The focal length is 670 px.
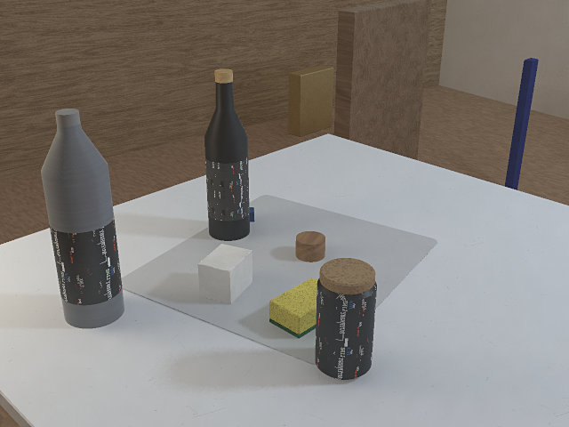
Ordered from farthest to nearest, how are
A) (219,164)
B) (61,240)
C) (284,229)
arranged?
(284,229) → (219,164) → (61,240)

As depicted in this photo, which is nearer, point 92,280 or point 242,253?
point 92,280

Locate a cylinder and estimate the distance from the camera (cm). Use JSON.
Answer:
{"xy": [310, 246], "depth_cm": 113.4}

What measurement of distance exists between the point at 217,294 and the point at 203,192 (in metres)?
0.433

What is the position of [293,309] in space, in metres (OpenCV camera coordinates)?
(0.013, 0.135, 0.948)

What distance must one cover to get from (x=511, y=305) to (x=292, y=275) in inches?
13.62

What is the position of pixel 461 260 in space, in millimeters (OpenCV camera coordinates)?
(307, 81, 1159)

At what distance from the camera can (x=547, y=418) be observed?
31.75 inches

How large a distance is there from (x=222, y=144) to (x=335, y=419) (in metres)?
0.522

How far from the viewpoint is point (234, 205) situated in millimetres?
1189

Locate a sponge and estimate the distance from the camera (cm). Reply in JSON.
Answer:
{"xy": [295, 309], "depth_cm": 94.8}

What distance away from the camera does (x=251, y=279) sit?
1.080 m

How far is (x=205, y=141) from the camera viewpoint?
1159mm

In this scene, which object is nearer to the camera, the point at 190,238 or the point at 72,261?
the point at 72,261

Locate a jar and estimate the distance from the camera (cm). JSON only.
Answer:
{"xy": [345, 318], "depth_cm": 82.0}

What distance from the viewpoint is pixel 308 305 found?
3.139ft

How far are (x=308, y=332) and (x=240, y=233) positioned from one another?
0.315 metres

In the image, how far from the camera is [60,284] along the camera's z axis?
0.961 metres

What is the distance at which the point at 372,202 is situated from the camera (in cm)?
137.9

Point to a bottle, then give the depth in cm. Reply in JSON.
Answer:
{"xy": [82, 226], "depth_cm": 90.4}

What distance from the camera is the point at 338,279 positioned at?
814mm
